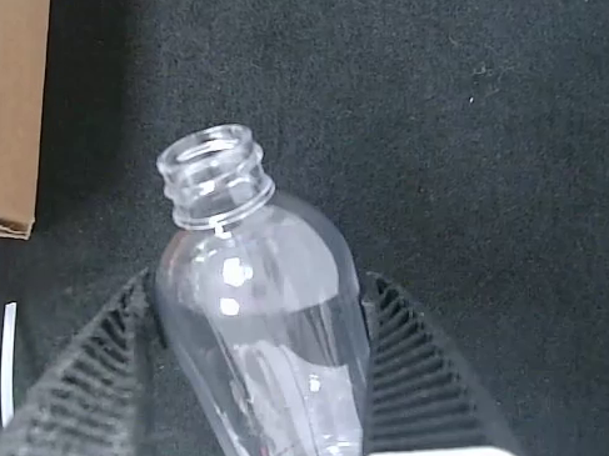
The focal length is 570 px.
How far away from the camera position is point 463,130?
192 millimetres

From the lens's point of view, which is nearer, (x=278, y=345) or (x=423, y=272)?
(x=278, y=345)

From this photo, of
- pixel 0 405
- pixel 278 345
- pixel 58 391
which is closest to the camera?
pixel 58 391

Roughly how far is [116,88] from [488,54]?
4.96 inches

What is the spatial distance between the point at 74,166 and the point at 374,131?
10.1 centimetres

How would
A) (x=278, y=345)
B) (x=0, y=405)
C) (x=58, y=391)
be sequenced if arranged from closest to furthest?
(x=58, y=391)
(x=278, y=345)
(x=0, y=405)

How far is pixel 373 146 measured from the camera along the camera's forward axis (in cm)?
19.0

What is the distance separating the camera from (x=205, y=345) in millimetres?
134

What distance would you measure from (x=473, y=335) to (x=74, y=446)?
0.433 ft

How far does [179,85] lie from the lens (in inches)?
7.47

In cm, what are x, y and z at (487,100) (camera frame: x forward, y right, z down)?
(19.4, 6.1, -4.3)

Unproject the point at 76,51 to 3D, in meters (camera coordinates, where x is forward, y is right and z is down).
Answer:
(0.189, -0.077, -0.060)

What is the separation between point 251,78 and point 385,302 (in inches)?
3.91

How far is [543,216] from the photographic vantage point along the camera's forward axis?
0.191 meters

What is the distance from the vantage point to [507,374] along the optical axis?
186mm

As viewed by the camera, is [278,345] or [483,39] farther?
[483,39]

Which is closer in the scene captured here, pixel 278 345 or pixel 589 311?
pixel 278 345

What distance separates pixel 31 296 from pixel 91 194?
38mm

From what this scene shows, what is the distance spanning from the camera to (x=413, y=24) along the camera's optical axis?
19.5 centimetres

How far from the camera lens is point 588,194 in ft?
0.631

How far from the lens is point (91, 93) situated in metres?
0.188

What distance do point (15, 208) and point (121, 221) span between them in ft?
0.111

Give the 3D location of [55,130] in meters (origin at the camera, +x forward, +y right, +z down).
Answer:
(0.186, -0.083, -0.033)
